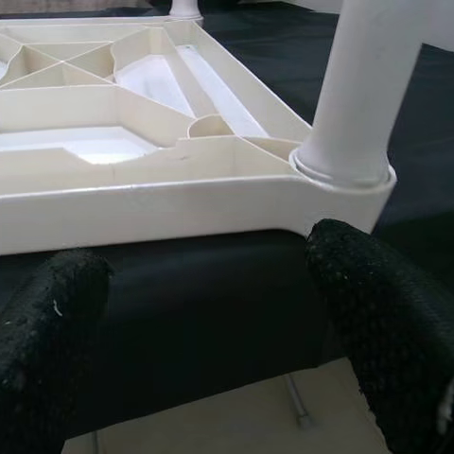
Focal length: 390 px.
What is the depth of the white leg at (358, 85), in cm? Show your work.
True span ≈ 3.2 cm
Edge pixels: (326, 77), (402, 97)
Apparent span = √((402 - 326)² + (97 - 77)²) = 79 px
Depth = focal length · true span / apparent span = 390 · 3.2 / 79 = 15.8 cm
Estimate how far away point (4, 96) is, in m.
0.282
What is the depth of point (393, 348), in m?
0.065
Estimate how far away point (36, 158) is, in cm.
18.5
